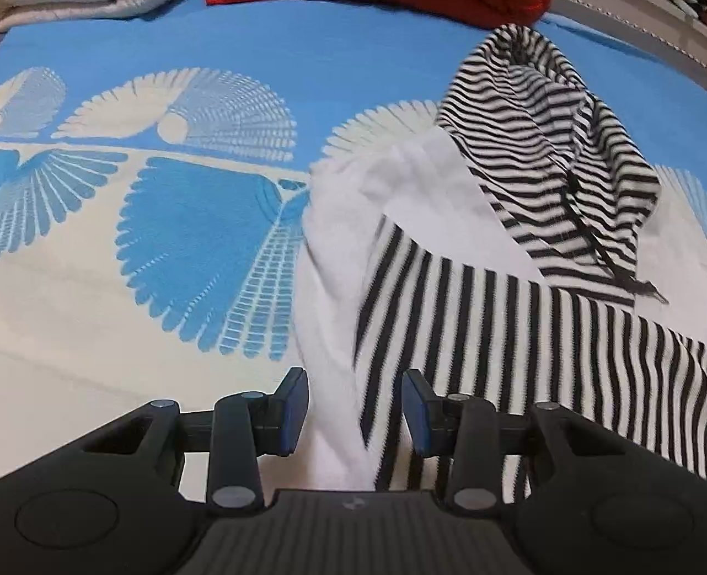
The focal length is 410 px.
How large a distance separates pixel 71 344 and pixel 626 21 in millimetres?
1408

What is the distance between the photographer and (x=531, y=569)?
0.140 feet

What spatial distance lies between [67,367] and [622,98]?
754 millimetres

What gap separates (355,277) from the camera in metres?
0.254

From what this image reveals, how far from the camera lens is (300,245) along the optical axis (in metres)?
0.283

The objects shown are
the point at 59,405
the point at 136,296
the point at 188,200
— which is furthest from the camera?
the point at 188,200

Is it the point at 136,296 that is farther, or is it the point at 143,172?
the point at 143,172

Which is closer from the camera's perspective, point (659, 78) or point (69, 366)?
point (69, 366)

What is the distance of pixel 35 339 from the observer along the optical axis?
0.221 meters

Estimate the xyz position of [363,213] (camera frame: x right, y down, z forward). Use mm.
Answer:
(7, -52, 285)

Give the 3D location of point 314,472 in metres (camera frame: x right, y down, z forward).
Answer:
(-0.020, 0.093, 0.191)

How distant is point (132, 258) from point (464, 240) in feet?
0.784

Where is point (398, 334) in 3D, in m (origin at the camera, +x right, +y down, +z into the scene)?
(0.026, 0.027, 0.238)

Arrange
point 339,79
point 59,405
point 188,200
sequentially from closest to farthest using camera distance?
1. point 59,405
2. point 188,200
3. point 339,79

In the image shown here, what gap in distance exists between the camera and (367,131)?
1.184ft

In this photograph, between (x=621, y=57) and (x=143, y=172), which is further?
(x=621, y=57)

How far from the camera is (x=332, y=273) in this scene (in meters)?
0.255

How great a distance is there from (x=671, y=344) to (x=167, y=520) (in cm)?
34.0

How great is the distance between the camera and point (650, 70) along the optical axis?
0.606m

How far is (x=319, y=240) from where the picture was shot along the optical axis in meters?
0.267

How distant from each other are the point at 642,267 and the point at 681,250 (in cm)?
8.5

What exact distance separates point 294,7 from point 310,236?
473 mm

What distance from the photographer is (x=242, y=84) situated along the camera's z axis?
391 millimetres
